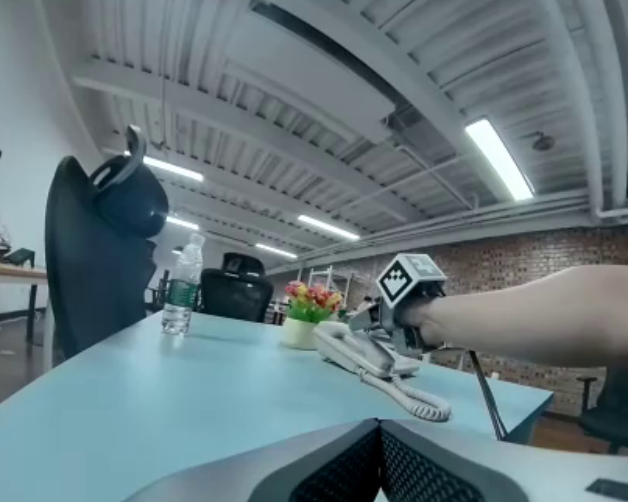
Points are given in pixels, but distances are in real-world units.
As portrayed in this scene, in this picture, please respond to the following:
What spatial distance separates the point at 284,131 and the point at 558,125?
3123 millimetres

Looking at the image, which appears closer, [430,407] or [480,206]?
[430,407]

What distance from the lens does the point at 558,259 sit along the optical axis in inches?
84.69

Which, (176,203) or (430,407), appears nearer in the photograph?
(430,407)

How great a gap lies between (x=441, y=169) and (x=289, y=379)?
10.873ft

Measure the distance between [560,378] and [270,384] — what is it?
354.6cm

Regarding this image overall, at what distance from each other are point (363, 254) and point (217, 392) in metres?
5.071

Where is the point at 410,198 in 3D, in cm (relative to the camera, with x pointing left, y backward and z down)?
(-161.4, -387.9, -96.0)

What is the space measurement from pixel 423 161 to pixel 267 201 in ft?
9.562

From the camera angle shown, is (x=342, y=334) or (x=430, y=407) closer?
(x=430, y=407)

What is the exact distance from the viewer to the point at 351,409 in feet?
0.815

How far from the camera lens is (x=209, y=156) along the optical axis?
388.3cm

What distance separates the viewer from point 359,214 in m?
4.717

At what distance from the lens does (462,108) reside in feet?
6.581

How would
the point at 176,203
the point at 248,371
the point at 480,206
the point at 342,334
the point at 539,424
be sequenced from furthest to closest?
1. the point at 176,203
2. the point at 480,206
3. the point at 539,424
4. the point at 342,334
5. the point at 248,371

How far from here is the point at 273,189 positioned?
14.994 ft

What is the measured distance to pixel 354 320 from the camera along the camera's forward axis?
43.6 centimetres

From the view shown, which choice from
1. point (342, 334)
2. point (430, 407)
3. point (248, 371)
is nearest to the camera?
point (430, 407)

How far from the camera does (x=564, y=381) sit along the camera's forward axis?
4.941 ft

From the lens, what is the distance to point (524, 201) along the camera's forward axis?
2384 mm

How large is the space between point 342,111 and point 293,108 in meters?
0.776

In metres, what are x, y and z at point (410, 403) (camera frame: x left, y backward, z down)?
(-0.120, -0.250, 0.201)

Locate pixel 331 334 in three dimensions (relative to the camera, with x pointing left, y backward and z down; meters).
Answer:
(-0.033, -0.501, 0.183)
